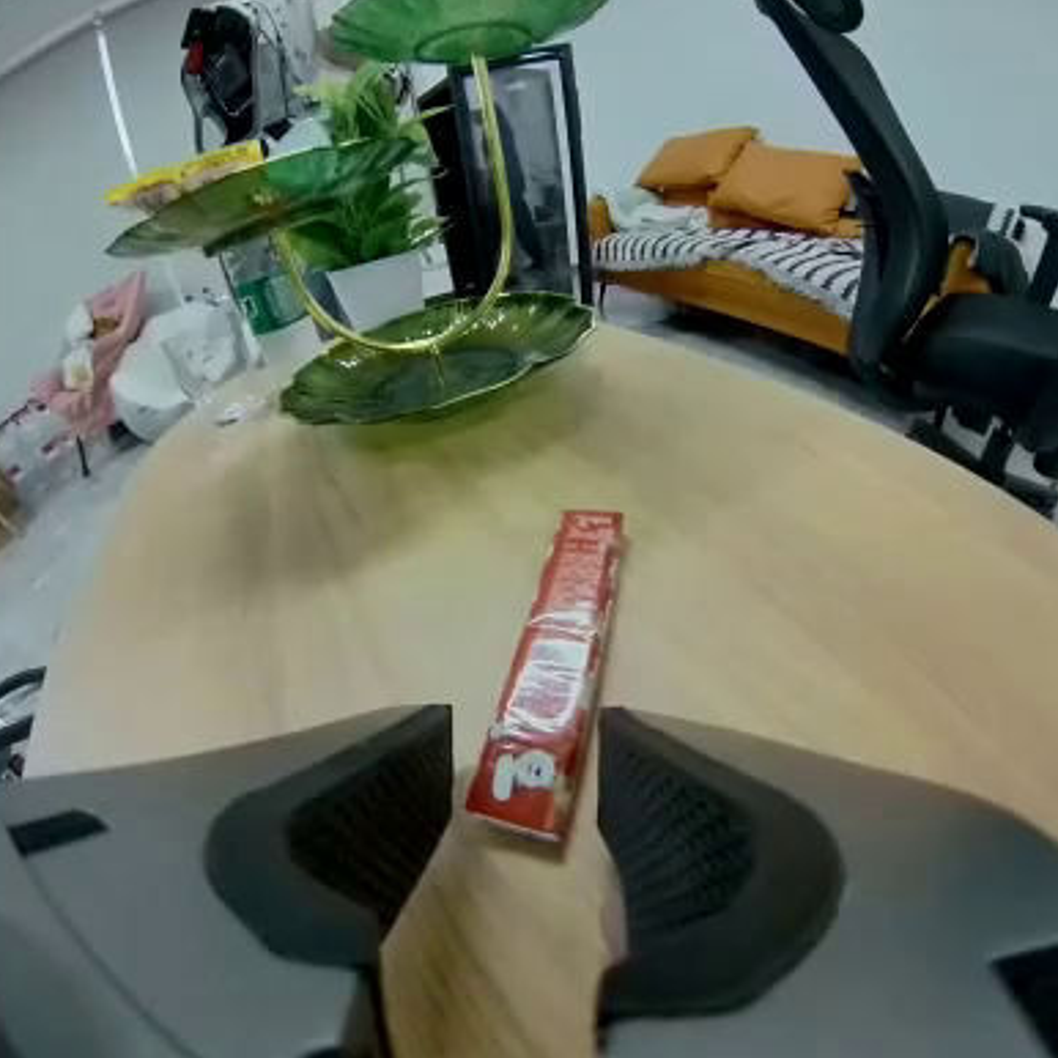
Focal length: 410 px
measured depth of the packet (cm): 12.2
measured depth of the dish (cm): 33.6
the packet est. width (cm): 2.9
